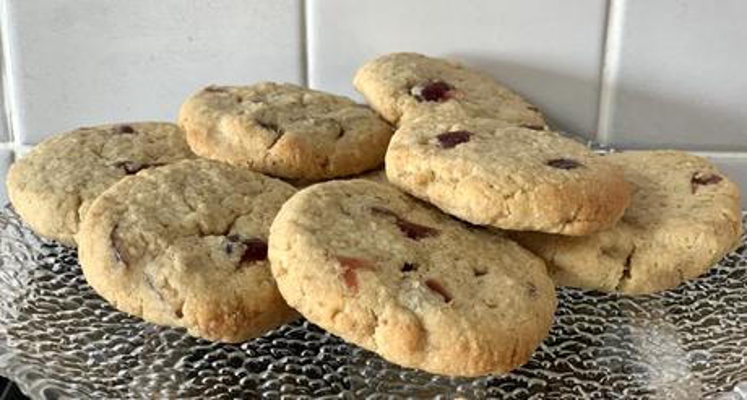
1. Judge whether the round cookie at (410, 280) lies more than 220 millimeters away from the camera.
Yes.
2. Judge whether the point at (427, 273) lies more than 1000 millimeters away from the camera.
No.
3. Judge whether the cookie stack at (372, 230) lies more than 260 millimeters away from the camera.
Yes.
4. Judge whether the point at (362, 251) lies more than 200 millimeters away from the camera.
Yes.
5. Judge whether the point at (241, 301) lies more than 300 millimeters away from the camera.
Yes.
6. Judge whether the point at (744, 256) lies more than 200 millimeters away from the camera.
Yes.
